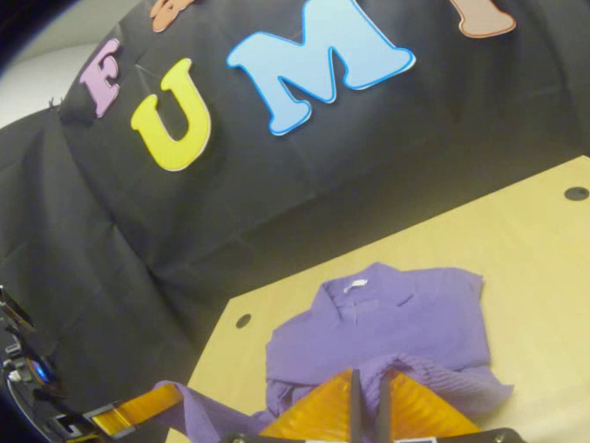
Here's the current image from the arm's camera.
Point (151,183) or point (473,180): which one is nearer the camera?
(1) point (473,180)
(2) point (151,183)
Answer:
(1) point (473,180)
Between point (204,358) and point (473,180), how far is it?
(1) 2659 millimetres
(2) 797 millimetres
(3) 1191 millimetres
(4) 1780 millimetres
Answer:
(2) 797 millimetres
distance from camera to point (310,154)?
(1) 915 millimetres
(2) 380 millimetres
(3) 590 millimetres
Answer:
(3) 590 millimetres
